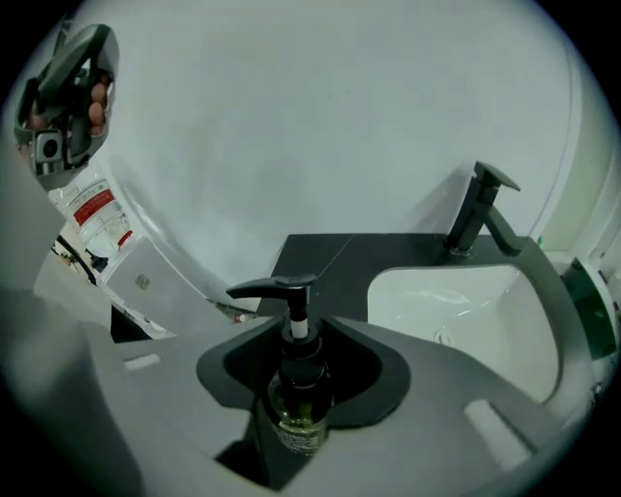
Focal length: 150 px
Prompt: Compute the depth of the dark counter at x=330, y=255 in camera coordinates.
1: 0.469 metres
2: 0.295 metres
Response: 2: 0.295 metres

Prompt: Relative to the camera, is point x=202, y=254 farther off than point x=429, y=179?
1: No
2: Yes
Response: 2: Yes

Prompt: Checking: how far is point x=219, y=301 from my camera right now?
1: 0.912 metres
2: 0.461 metres
Response: 1: 0.912 metres

Prompt: Is point x=381, y=185 nearer to the camera than point x=177, y=220, or the other way round?
1: point x=381, y=185
2: point x=177, y=220
Response: 1: point x=381, y=185

Prompt: I'd like the distance from the camera to point x=358, y=286.
1: 0.112 metres
2: 0.512 metres
3: 1.096 metres
4: 0.240 metres
Response: 4: 0.240 metres

Prompt: How far does point x=401, y=188 lie from the point of view of this shot?
1: 0.418 metres
2: 0.144 metres
3: 0.245 metres
4: 0.712 metres
Response: 3: 0.245 metres

Prompt: Using depth, how far is the dark counter at x=330, y=255 from point x=177, y=220?
1: 0.823 metres
2: 0.566 metres
Response: 2: 0.566 metres

Prompt: Not the pixel distance, the real one: how far is point x=401, y=188 from point x=358, y=286?
1: 0.202 metres
2: 0.026 metres
3: 0.052 metres
4: 0.102 metres
Response: 1: 0.202 metres

